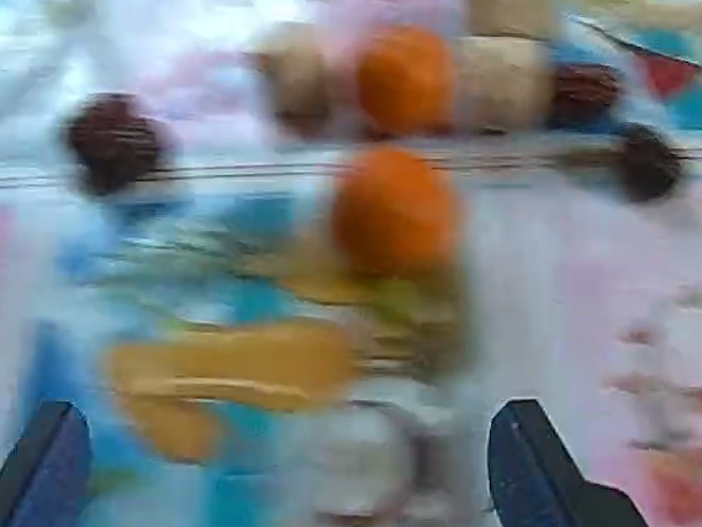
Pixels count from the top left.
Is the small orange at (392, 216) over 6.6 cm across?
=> No
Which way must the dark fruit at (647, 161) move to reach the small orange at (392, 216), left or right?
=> left
